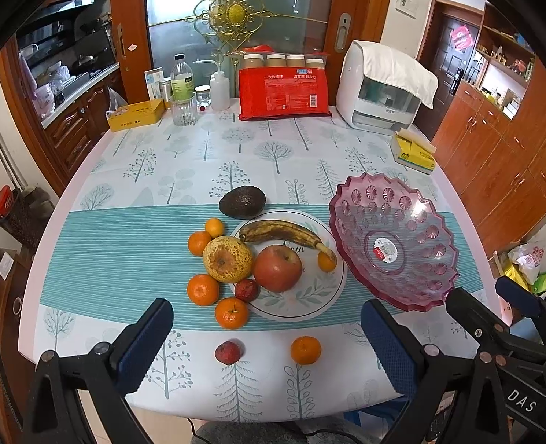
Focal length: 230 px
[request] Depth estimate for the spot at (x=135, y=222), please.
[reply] roughly 14.7 in
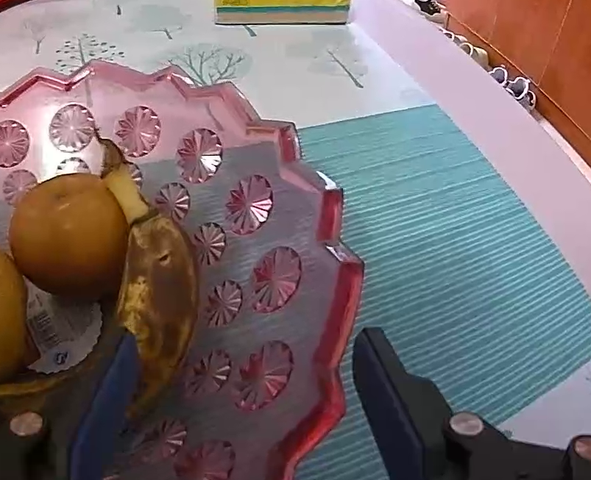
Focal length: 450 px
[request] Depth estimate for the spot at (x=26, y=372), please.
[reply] roughly 7.2 in
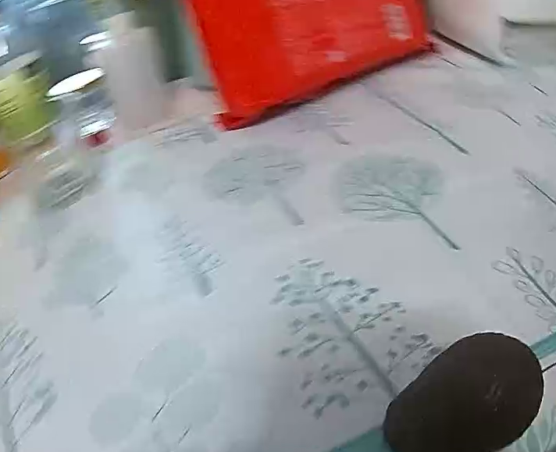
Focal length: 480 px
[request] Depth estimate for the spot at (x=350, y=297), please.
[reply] roughly 11.5 in
